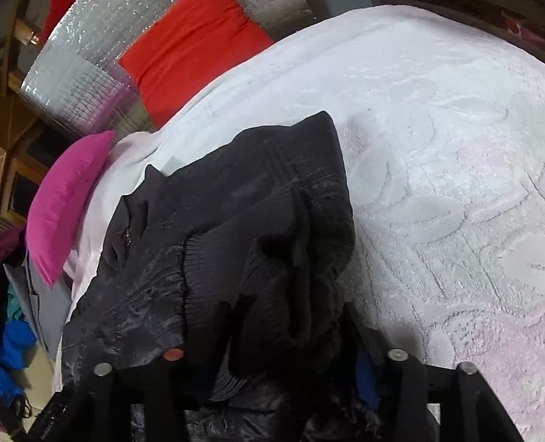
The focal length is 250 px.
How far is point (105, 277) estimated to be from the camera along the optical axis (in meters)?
0.30

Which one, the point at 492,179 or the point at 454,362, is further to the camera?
the point at 492,179

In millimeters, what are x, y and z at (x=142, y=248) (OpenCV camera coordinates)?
(-146, 28, 251)

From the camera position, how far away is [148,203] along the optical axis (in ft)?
0.99

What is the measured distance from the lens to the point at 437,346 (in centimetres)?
9.5

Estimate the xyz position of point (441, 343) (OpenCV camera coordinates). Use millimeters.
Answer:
(86, 61, 94)

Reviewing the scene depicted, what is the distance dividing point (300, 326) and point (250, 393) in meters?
0.04

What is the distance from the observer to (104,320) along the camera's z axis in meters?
0.20

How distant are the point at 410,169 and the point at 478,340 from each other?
11.7 cm

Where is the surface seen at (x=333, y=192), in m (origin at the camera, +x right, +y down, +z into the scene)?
(0.031, -0.015, 0.127)

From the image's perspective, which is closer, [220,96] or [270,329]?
[270,329]

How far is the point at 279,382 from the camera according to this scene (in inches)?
3.32

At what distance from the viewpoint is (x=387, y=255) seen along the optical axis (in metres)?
0.14

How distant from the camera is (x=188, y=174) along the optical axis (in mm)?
265

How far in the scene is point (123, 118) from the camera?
0.78 m

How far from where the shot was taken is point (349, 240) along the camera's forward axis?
11.7 centimetres

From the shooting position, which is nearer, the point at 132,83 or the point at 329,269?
the point at 329,269

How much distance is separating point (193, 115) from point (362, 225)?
414 mm

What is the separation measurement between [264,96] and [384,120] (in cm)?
18.3

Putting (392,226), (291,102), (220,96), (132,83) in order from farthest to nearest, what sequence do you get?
(132,83) → (220,96) → (291,102) → (392,226)

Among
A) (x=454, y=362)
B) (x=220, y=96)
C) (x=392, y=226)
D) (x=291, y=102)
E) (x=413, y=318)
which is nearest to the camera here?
(x=454, y=362)

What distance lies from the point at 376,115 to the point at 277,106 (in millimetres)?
129

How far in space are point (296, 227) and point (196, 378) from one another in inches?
2.98
